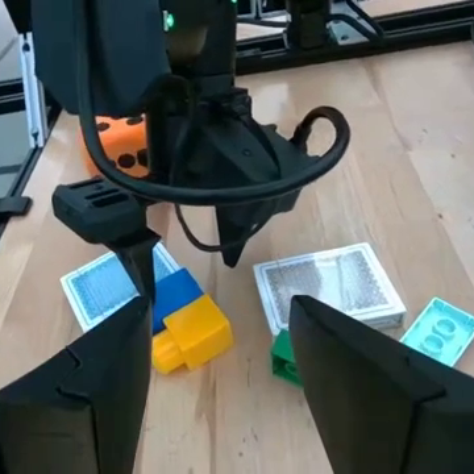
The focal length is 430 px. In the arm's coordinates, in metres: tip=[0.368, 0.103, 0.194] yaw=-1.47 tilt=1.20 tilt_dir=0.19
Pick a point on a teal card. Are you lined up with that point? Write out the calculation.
Teal card: pixel (441, 331)
Where the gripper would land if lowered straight down: below the picture
Gap right in the picture ≈ 0.124 m
Gap up in the picture ≈ 0.096 m
Picture right, in the arm's axes = (cos(yaw), sin(yaw)) = (cos(-1.47), sin(-1.47)) = (0.101, -0.995)
Picture up, in the arm's axes = (-sin(yaw), cos(yaw)) = (0.995, 0.101)
Move = gap right × picture right + gap up × picture up = 0.124 × (0.101, -0.995) + 0.096 × (0.995, 0.101) = (0.108, -0.114) m
Goal = tip + move = (0.368, 0.103) + (0.108, -0.114) = (0.476, -0.011) m
Distance to move = √(0.108² + (-0.114)²) = 0.157 m
Lined up (within 0.02 m)? 0.157 ≥ 0.02, so no
